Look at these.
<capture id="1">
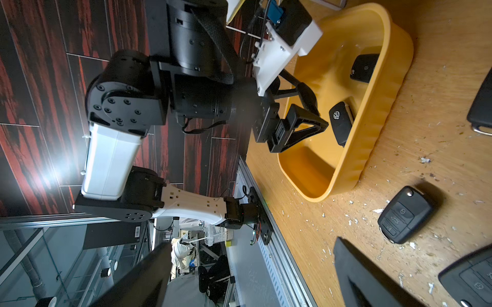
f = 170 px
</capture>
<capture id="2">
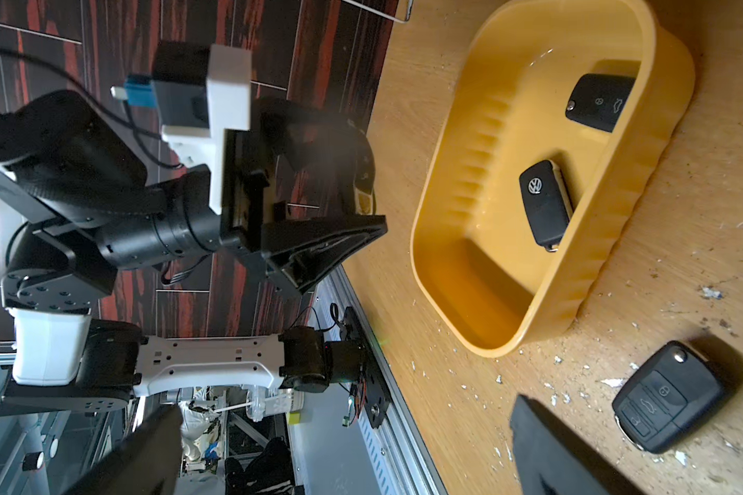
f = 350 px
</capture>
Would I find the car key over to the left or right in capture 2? right
